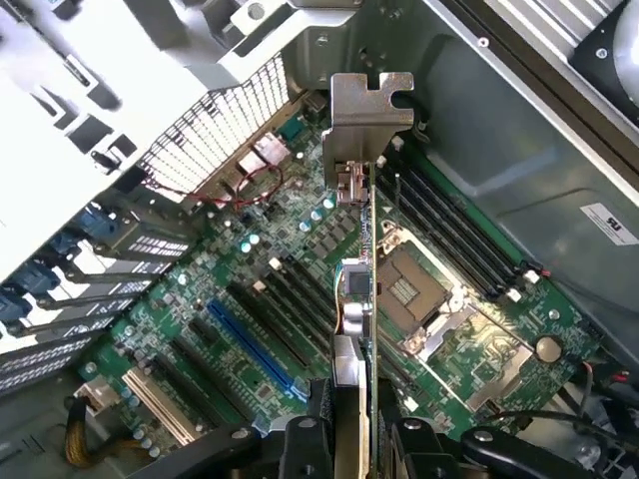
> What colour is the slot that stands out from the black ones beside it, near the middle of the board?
The slot is blue.
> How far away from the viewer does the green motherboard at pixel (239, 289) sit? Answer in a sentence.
The green motherboard at pixel (239, 289) has a depth from the camera of 310 millimeters.
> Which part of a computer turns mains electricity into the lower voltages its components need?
The power supply unit
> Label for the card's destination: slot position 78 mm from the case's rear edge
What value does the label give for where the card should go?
78 mm
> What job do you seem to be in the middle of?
I seem to be installing or removing an expansion card in an open computer case.
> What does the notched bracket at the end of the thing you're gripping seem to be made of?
It seems to be made of metal.
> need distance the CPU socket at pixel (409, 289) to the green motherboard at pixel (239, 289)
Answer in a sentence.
The real-world distance between the CPU socket at pixel (409, 289) and the green motherboard at pixel (239, 289) is approximately 136 millimeters.
